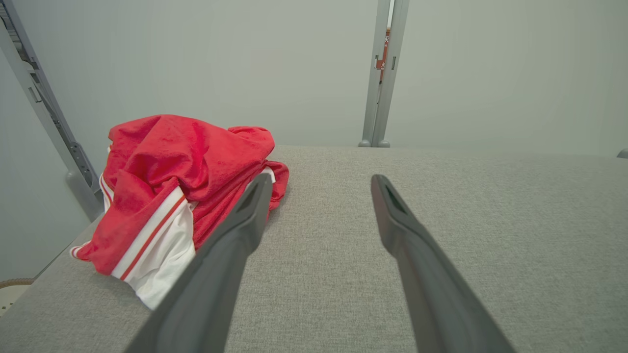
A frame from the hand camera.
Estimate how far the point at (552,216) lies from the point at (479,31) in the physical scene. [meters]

approximately 0.562 meters

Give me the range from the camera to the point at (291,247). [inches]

approximately 10.1 inches

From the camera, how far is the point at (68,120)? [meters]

approximately 0.746 meters

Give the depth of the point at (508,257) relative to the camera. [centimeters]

approximately 24.5 centimeters

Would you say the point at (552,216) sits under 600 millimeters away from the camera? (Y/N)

Y

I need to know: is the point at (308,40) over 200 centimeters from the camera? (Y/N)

N

